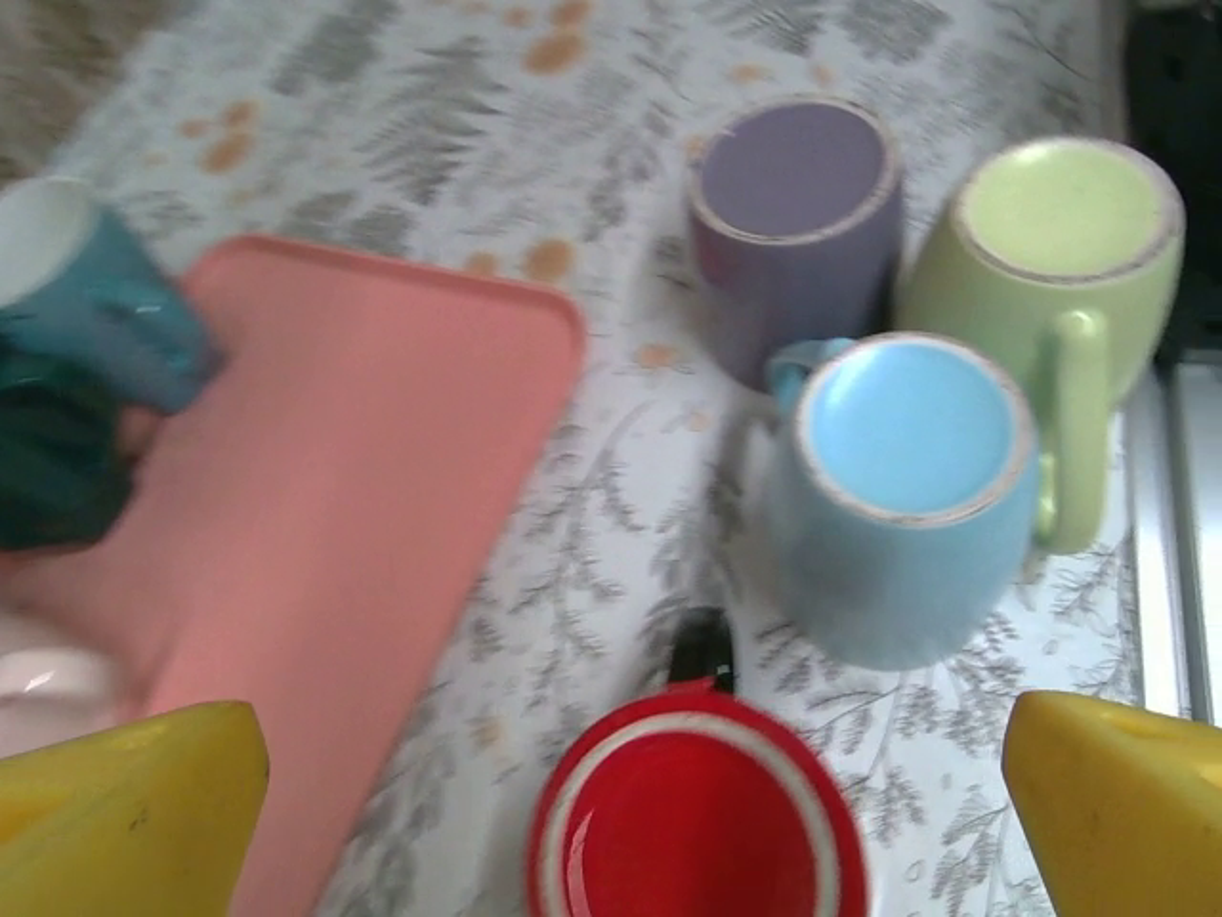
Operator: Would a small pan to the left move the green mug at (65, 476) closer to the edge of the picture?
Robot: no
Operator: Camera's view: is leftward or rightward the way to push the green mug at (65, 476) so it ends up touching the light blue mug at (902, 495)?
Robot: rightward
Operator: Is it false that the purple mug at (795, 195) sits right of the photo's centre?
Robot: no
Operator: First claim: the green mug at (65, 476) is nearer the camera than the light blue mug at (902, 495). Second claim: the light blue mug at (902, 495) is nearer the camera than the green mug at (65, 476). Which is false, the second claim or the first claim?
Robot: the first claim
Operator: Taking the top-left corner as the origin, which would have the minimum y pixel coordinate, the purple mug at (795, 195) or the green mug at (65, 476)?
Robot: the purple mug
Operator: A hand reaching in from which edge of the photo is less likely to knock the light blue mug at (902, 495), left or right?
Robot: left
